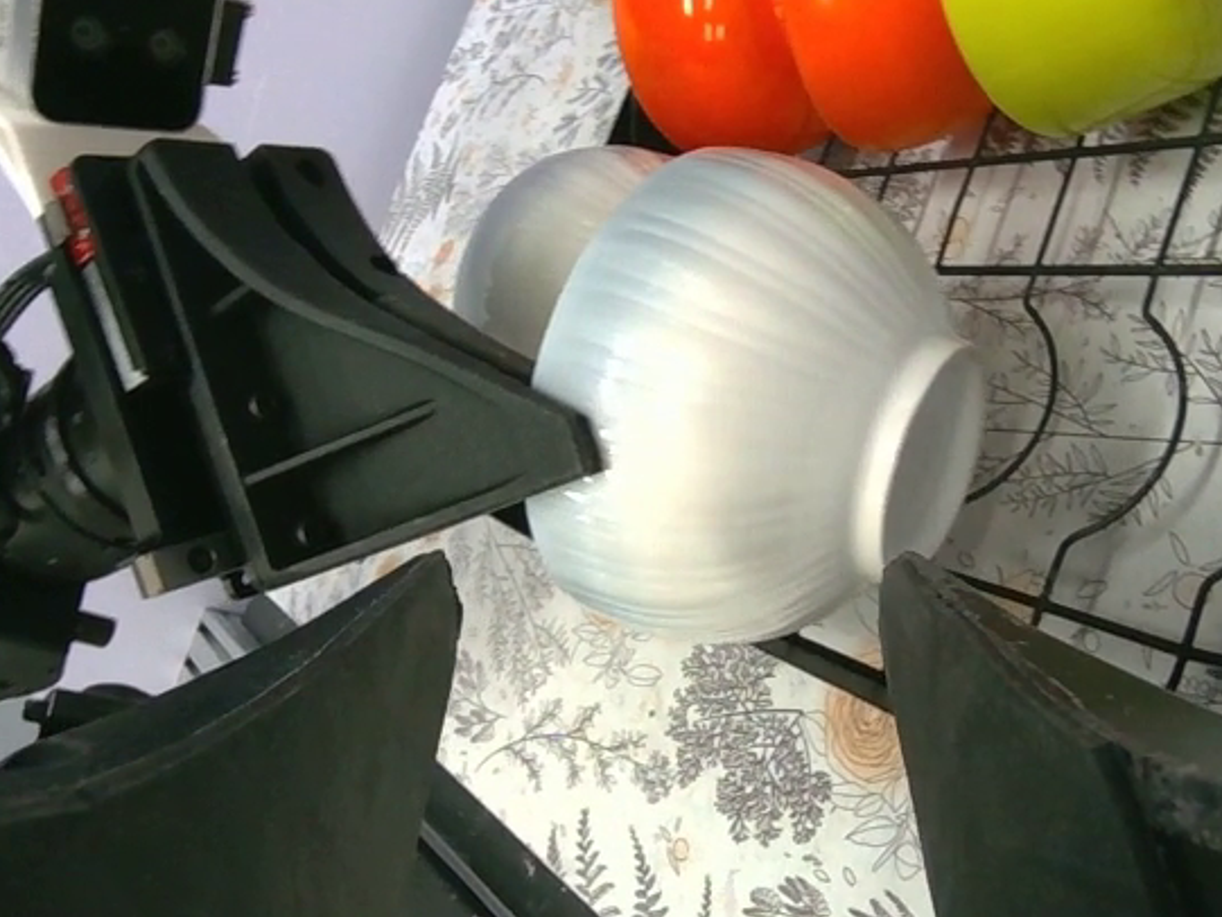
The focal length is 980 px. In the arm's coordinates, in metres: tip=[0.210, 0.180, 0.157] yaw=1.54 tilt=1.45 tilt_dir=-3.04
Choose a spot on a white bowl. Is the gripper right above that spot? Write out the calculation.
White bowl: at (764, 364)
Where the gripper would land: (1132, 729)
Gap right in the picture ≈ 0.004 m
Gap up in the picture ≈ 0.045 m
Picture right, in the arm's axes = (cos(yaw), sin(yaw)) = (cos(1.54), sin(1.54)) = (0.031, 1.000)
Picture up, in the arm's axes = (-sin(yaw), cos(yaw)) = (-1.000, 0.031)
Move = gap right · picture right + gap up · picture up = 0.004 · (0.031, 1.000) + 0.045 · (-1.000, 0.031) = (-0.045, 0.005) m
New position = tip + move = (0.210, 0.180) + (-0.045, 0.005) = (0.165, 0.185) m
Length of the move = √((-0.045)² + 0.005²) = 0.045 m
Lined up (within 0.02 m)? 0.045 ≥ 0.02, so no
